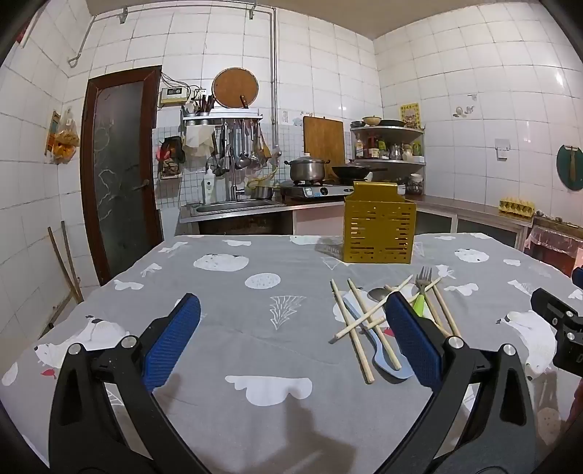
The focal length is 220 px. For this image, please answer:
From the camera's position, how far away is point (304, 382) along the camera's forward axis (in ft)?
0.570

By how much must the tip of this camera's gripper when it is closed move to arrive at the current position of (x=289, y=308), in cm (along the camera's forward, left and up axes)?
(16.8, 0.2, -7.0)

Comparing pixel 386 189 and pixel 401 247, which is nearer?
pixel 401 247

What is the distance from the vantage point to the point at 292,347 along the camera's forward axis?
0.729 ft

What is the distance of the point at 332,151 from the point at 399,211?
167.2 centimetres

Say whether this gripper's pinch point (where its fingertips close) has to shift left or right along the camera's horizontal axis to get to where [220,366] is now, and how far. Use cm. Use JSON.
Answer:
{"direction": "left", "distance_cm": 7.1}

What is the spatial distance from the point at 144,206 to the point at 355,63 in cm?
245.5

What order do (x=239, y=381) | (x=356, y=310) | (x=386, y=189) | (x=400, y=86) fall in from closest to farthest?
1. (x=239, y=381)
2. (x=356, y=310)
3. (x=386, y=189)
4. (x=400, y=86)

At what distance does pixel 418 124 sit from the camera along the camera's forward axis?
1796mm

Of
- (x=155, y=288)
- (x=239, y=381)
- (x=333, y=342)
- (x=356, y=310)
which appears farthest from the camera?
(x=155, y=288)

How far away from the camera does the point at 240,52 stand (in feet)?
4.532

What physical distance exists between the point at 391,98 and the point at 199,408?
9.006ft

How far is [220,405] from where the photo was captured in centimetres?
14.4

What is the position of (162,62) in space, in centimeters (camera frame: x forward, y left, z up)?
(113.0, 98.4, 129.6)

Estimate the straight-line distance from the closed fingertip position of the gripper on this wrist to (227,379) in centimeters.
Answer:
12.8

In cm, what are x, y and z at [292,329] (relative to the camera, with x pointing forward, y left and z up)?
(25.3, -0.1, -11.7)

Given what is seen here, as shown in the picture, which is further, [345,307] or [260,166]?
[260,166]

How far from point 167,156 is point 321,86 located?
4.818 feet

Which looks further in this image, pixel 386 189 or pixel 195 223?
pixel 195 223

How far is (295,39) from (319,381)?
2380 mm

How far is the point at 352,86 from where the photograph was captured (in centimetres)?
191.6

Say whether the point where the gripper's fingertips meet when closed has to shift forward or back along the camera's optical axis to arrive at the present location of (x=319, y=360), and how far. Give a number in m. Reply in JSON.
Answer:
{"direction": "forward", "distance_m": 0.070}

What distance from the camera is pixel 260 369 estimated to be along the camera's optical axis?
0.190 metres

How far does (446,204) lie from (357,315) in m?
1.426

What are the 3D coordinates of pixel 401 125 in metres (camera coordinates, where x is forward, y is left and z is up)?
(1.776, -1.038, 1.011)

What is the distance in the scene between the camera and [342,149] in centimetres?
197.5

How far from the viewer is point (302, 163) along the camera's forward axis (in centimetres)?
145.2
